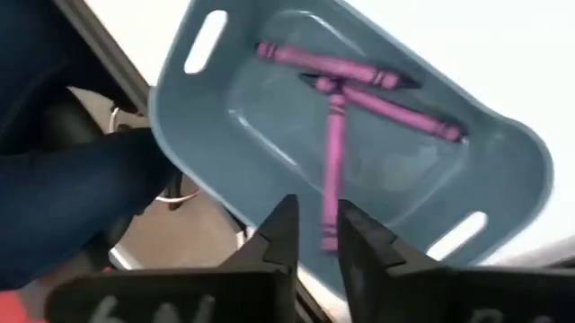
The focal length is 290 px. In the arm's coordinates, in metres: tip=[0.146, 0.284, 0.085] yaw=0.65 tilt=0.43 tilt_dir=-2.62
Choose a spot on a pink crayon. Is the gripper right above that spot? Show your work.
Pink crayon: at (332, 166)
Spot straight below the gripper: (354, 164)
Error right in the image ≈ -0.009 m
Error up in the image ≈ 0.001 m
Image right, in the arm's axes = (cos(yaw), sin(yaw)) = (cos(0.65), sin(0.65)) = (0.796, 0.605)
Image up, in the arm's axes = (-sin(yaw), cos(yaw)) = (-0.605, 0.796)
Move = error right × image right + error up × image up = -0.009 × (0.796, 0.605) + 0.001 × (-0.605, 0.796) = (-0.008, -0.005) m
Target = tip + move = (0.146, 0.284) + (-0.008, -0.005) = (0.138, 0.279) m
Distance to move = √((-0.008)² + (-0.005)²) = 0.009 m
Lined up (within 0.02 m)? 0.009 < 0.02, so yes
